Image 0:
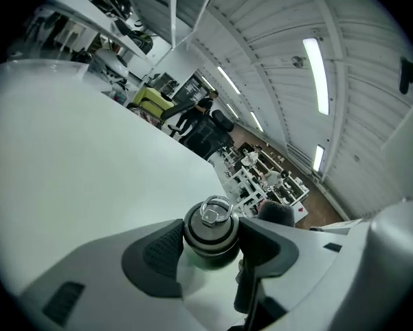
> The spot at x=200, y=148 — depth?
The camera is 1.39 meters from the spot at x=200, y=148.
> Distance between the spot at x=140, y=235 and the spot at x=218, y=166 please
It comes to 3.76 meters.
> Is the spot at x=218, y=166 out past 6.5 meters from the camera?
No.
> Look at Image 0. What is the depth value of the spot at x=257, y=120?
The camera is 4.19 meters from the spot at x=257, y=120.
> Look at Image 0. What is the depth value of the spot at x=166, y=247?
About 0.07 meters from the camera.
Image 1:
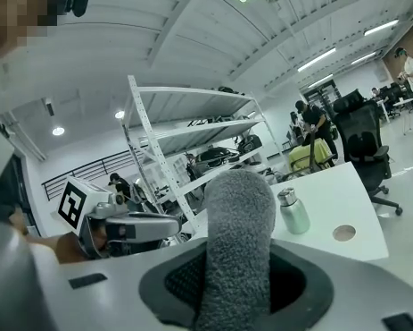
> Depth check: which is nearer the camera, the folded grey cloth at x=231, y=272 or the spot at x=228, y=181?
The folded grey cloth at x=231, y=272 is closer.
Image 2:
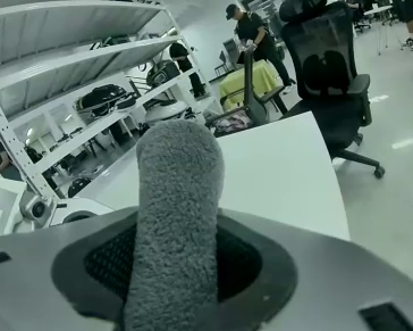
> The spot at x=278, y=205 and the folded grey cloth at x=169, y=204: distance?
Somewhere around 0.27 meters.
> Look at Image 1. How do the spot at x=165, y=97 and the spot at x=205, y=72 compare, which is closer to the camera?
It looks like the spot at x=165, y=97 is nearer.
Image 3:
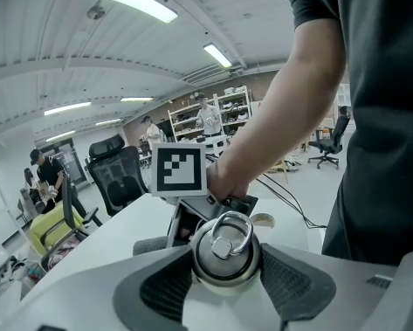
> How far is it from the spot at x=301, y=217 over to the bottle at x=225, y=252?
It comes to 0.25 meters.
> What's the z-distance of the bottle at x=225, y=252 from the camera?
About 0.08 meters from the camera.
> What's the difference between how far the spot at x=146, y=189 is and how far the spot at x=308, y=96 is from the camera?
Around 1.13 meters, I think.
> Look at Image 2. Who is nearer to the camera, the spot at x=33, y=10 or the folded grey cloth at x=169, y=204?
The folded grey cloth at x=169, y=204, by the look of it.
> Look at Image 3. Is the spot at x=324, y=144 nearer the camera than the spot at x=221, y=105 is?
Yes.
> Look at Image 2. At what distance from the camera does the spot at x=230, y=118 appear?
Depth: 1.31 meters.
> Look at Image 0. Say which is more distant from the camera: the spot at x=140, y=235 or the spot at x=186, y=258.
The spot at x=186, y=258 is further away.
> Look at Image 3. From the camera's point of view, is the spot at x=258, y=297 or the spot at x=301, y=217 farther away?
The spot at x=301, y=217, I'd say.
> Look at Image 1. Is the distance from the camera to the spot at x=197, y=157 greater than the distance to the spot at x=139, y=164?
Yes.
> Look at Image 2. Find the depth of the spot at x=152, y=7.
Its depth is about 1.26 meters.
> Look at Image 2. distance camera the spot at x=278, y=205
Around 0.30 meters.
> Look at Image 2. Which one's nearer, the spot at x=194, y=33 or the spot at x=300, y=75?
The spot at x=300, y=75 is nearer.
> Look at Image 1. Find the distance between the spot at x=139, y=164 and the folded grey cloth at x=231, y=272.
Looks like 1.49 meters.
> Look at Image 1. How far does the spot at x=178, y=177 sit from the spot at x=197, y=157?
Approximately 5.50 meters.
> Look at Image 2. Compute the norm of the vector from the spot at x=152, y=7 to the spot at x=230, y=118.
Roughly 1.49 meters in a straight line.
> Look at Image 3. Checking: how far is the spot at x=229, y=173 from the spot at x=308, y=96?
Approximately 0.15 meters.
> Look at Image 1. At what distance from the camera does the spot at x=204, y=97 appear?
Somewhere near 1.56 meters.
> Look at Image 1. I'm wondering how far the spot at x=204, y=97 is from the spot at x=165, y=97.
I'd say 0.51 meters.
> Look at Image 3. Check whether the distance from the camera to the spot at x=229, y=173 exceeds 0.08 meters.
Yes.
